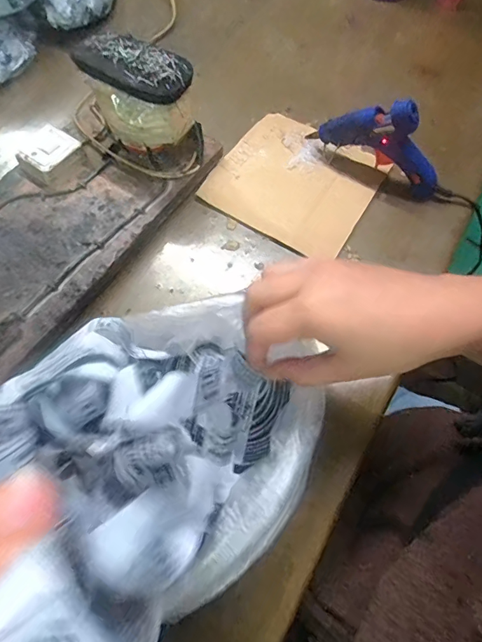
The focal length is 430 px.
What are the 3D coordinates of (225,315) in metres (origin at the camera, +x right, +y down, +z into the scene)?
(-0.010, -0.006, 0.307)

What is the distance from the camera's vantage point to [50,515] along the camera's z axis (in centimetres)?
13.9

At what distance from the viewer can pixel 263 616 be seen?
310mm

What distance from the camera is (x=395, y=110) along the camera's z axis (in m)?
0.37

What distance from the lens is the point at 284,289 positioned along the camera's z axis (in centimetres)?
24.6

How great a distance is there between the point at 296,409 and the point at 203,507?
0.355 feet

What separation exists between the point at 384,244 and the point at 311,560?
273 millimetres

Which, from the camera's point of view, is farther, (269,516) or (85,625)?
(269,516)

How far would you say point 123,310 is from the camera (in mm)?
394

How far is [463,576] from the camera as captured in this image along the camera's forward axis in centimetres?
27.3

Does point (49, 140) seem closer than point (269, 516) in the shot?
No

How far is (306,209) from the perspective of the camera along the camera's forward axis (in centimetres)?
43.2

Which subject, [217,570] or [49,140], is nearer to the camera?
[217,570]

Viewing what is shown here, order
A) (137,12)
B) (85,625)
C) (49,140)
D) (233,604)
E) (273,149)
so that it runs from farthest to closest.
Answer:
(137,12) > (273,149) > (49,140) > (233,604) > (85,625)

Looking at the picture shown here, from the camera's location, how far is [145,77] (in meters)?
0.34

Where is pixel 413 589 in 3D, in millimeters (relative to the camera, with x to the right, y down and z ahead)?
(110, 166, 294)

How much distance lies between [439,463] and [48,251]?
0.41 meters

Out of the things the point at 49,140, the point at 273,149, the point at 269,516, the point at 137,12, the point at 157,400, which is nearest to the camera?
the point at 157,400

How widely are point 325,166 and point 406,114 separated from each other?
0.347ft

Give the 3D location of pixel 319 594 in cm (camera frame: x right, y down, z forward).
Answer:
(6.5, 21.4, 38.0)

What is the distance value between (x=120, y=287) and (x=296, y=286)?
0.21 metres

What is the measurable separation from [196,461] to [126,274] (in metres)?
0.26

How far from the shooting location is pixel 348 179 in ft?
1.46
